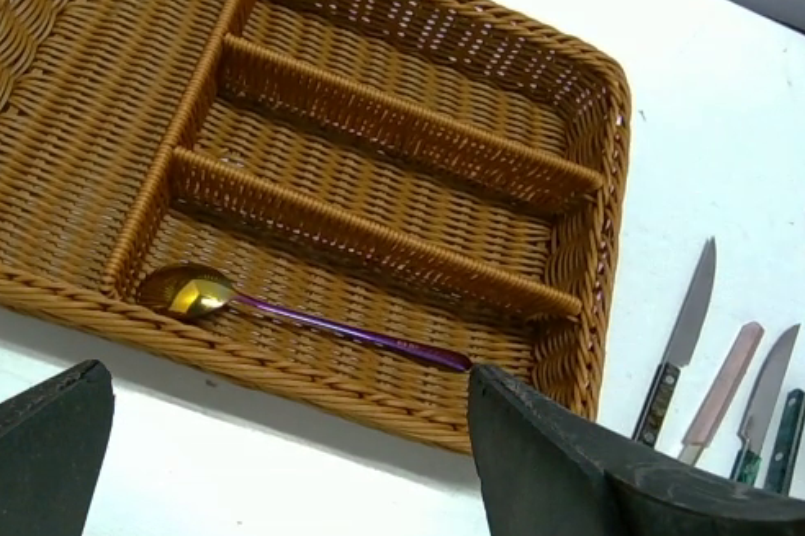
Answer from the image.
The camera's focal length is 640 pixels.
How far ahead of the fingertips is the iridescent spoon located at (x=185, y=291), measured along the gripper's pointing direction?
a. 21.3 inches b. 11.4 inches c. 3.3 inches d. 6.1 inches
d. 6.1 inches
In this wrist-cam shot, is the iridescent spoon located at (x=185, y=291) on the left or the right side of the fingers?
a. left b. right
a. left
